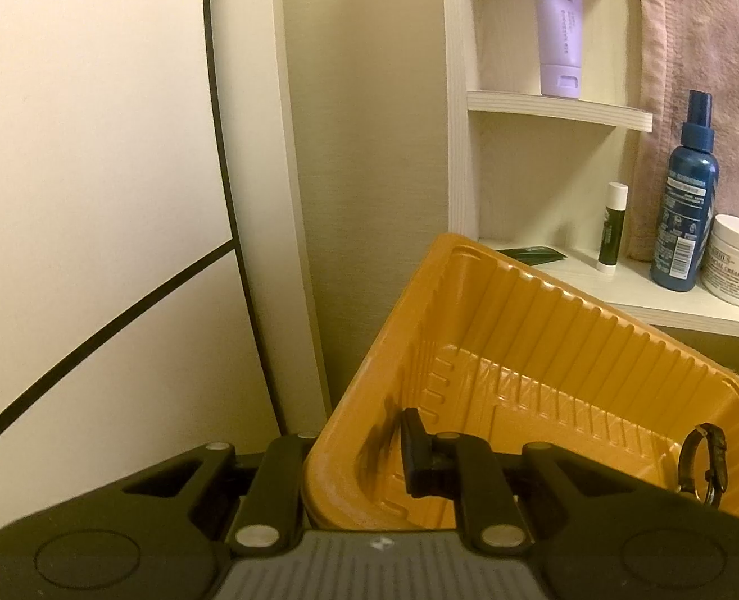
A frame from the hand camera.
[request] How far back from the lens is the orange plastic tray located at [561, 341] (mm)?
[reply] 250 millimetres
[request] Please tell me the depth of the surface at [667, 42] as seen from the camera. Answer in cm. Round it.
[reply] 21 centimetres
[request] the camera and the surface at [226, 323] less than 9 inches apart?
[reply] no
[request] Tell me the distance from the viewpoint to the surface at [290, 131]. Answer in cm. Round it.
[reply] 34 centimetres
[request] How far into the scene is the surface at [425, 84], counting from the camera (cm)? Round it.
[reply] 32 centimetres
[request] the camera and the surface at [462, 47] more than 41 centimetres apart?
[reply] no
